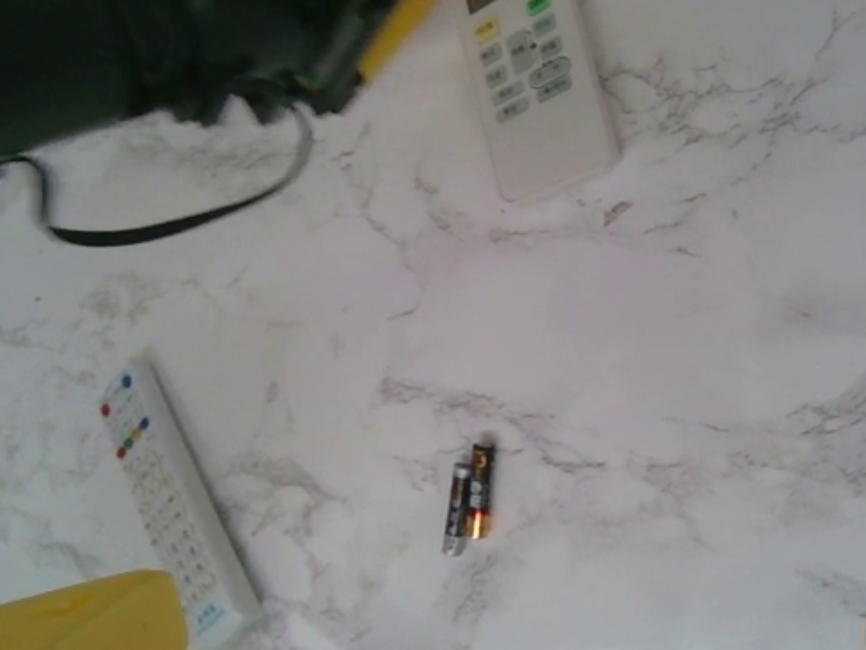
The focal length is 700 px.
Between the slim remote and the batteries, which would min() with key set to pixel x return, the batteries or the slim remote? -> The slim remote.
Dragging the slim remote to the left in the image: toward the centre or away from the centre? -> Away from the centre.
